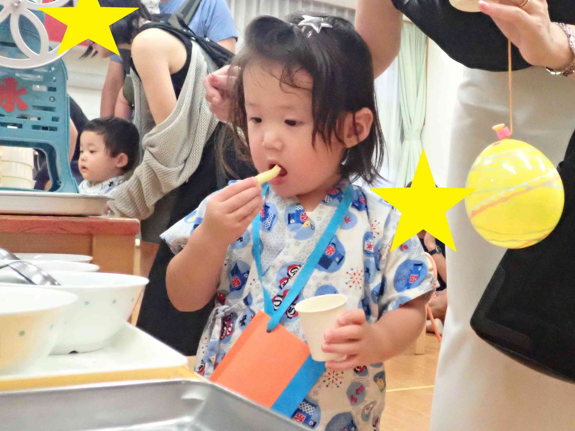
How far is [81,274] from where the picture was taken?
1.77 ft

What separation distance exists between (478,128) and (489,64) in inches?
5.5

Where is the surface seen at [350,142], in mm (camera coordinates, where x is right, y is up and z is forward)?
(113, 130, 1002)

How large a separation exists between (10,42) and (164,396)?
1.00m

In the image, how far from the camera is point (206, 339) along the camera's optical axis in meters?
0.98

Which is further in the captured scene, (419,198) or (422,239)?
(422,239)

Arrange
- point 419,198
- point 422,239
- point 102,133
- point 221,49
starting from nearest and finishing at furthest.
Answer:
1. point 419,198
2. point 221,49
3. point 102,133
4. point 422,239

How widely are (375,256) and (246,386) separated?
1.02 ft

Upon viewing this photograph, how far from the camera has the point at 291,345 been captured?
87cm

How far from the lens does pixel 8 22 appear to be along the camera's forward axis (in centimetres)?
110

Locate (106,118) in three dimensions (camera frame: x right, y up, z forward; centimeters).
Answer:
(-68, 36, 210)

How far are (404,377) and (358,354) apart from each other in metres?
1.67

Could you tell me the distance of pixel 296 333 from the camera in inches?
35.8

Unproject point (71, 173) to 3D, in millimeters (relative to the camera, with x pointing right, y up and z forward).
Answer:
(-465, 90, 1212)

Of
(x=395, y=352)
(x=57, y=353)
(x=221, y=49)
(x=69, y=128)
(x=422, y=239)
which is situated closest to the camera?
(x=57, y=353)

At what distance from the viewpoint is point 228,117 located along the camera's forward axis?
1.12 m

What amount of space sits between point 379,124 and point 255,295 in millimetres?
419

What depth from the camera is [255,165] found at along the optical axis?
0.98m

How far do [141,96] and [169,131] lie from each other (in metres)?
0.20

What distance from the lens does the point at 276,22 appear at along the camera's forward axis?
1016 millimetres

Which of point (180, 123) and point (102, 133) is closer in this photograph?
point (180, 123)

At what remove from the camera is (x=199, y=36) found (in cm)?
158

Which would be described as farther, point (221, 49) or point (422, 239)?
point (422, 239)
